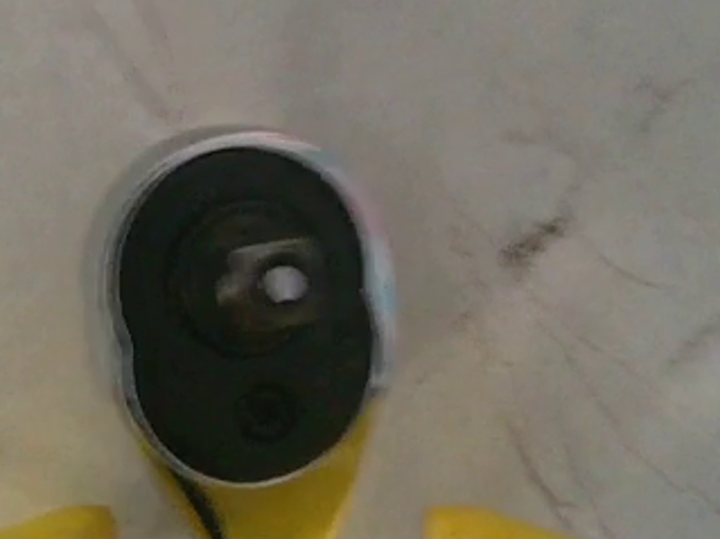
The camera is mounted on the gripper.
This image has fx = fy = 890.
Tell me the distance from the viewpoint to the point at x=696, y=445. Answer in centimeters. 10 centimeters.
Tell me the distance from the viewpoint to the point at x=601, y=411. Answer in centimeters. 10 centimeters.
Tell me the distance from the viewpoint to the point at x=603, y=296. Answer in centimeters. 10 centimeters.
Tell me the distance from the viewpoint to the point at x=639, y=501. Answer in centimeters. 10 centimeters.
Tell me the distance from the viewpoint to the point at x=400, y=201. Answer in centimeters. 9 centimeters.
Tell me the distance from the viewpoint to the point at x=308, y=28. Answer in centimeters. 9 centimeters.
